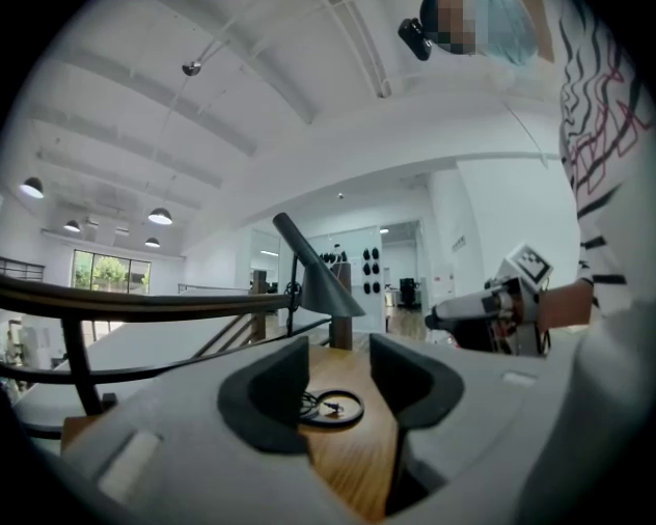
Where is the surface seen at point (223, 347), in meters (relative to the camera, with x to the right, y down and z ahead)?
(-1.356, 1.100, 1.693)

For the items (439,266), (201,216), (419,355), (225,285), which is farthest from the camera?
(201,216)

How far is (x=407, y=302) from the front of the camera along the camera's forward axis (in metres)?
4.734

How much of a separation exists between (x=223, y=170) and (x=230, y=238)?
1710mm

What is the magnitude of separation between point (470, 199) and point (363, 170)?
1.107 m

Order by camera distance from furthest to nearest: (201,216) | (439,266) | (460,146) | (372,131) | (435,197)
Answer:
(201,216) > (435,197) > (439,266) > (372,131) > (460,146)

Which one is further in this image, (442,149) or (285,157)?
(285,157)

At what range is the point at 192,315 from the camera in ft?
1.332

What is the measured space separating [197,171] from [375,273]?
16.212 feet

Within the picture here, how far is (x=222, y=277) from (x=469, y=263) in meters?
4.307

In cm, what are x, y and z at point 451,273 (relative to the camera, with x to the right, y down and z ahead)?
(181.9, 17.1, 195.2)

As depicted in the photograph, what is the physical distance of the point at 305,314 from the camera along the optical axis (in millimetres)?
3950

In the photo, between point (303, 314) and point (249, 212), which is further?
point (303, 314)

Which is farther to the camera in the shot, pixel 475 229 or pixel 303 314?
pixel 303 314

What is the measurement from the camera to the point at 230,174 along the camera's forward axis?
3.250 metres

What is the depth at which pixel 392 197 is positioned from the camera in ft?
10.889

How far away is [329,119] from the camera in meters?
1.943

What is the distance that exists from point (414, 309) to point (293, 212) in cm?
495.3

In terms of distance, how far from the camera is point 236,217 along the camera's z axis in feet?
9.092

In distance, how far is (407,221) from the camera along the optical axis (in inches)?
123.19

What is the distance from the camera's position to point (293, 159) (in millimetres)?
2168

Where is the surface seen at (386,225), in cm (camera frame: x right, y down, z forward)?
(134.2, -84.6, 339.3)

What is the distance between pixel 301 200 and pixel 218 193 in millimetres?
3145
